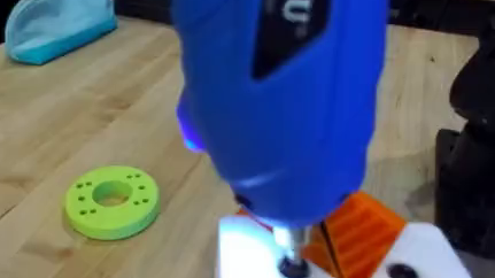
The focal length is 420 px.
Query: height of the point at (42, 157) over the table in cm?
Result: 0.0cm
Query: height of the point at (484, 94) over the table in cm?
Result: 13.6cm
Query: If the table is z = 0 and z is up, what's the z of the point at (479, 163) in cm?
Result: 5.7cm
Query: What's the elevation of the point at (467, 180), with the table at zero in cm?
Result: 3.3cm
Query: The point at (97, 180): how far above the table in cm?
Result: 1.9cm
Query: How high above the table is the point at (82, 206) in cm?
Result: 2.0cm
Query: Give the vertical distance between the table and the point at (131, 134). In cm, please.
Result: 0.0cm
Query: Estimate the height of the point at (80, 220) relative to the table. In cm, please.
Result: 1.7cm
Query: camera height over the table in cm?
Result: 28.7cm
